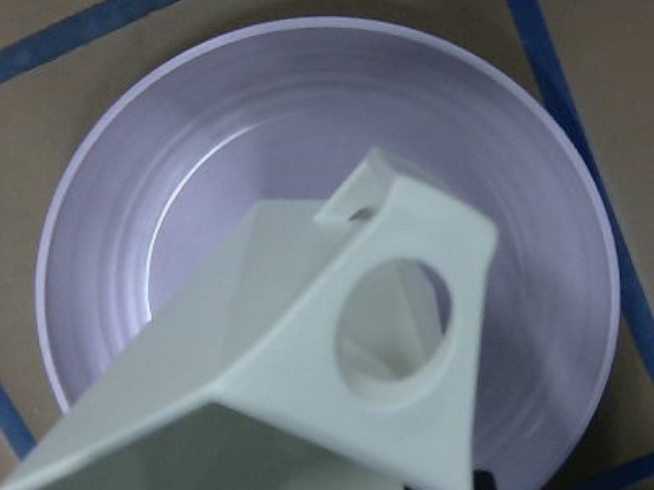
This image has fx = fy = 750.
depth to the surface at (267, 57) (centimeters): 26
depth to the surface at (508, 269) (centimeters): 28
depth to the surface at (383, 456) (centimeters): 14
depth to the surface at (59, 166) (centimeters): 28
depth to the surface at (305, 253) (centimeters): 18
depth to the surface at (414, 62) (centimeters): 26
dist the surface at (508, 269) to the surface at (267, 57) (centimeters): 12
